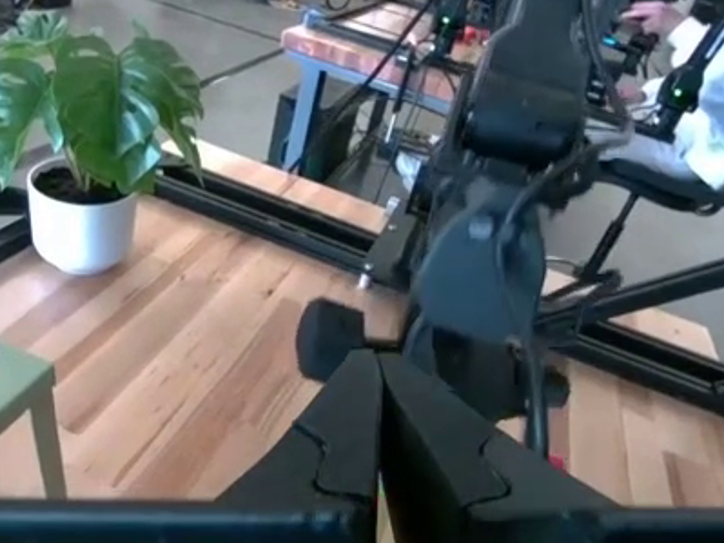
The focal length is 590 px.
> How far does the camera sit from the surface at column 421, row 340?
375 millimeters or so.
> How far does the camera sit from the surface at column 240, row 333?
535 millimeters or so.
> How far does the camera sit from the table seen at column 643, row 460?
533 millimeters or so.
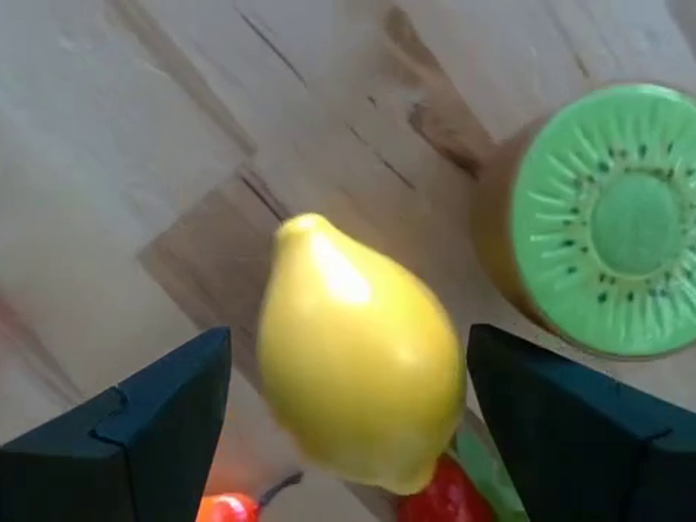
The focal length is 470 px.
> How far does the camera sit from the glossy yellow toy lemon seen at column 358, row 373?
83 millimeters or so.
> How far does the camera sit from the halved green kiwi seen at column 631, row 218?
84 millimeters or so.
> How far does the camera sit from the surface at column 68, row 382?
124 millimeters or so.
